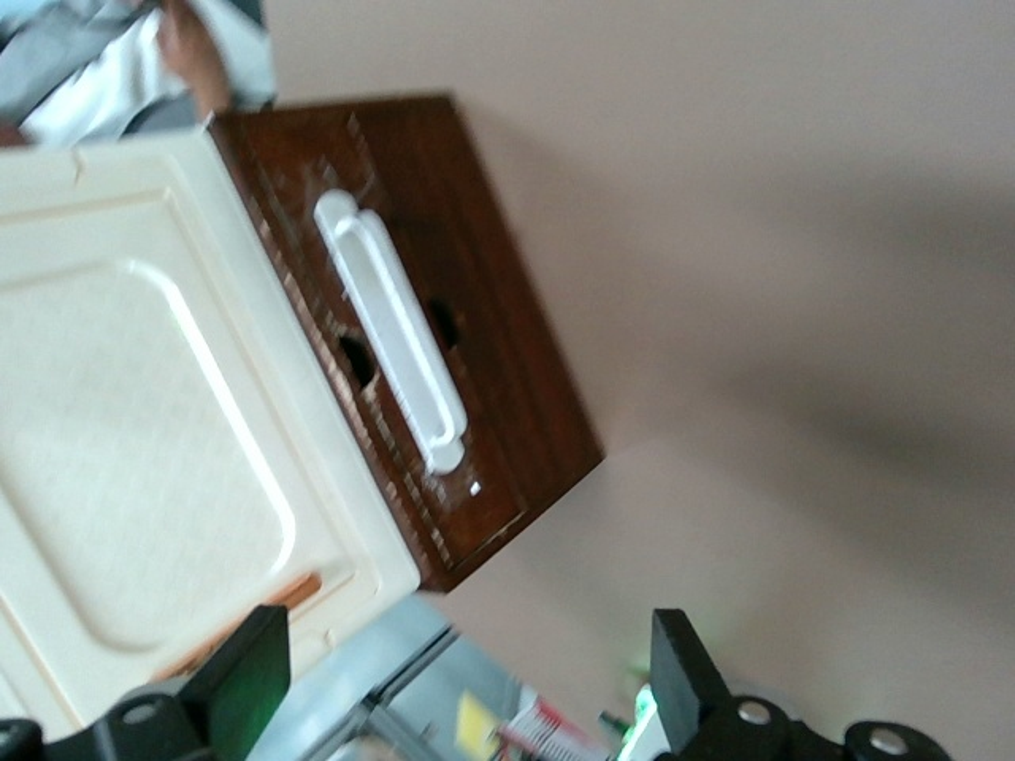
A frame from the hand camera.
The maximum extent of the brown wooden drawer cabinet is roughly 34.8 centimetres.
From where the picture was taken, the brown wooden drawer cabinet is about 47.8 centimetres away.
